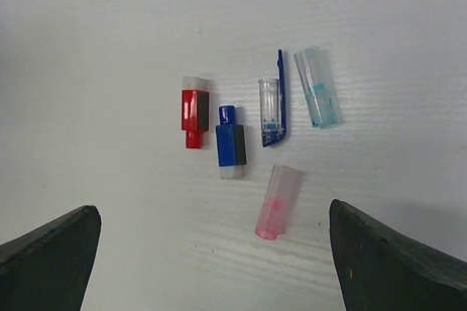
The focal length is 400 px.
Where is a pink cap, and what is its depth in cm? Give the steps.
Location: (283, 184)
Endpoints: (268, 238), (289, 167)
Size in the image = √((289 - 268)² + (238 - 167)²) = 74 px
Actual size ≈ 3.9 cm
Depth = focal length · actual size / size in the image = 400 · 3.9 / 74 = 21.1 cm
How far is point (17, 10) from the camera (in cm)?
32.0
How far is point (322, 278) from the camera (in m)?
0.201
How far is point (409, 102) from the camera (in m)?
0.178
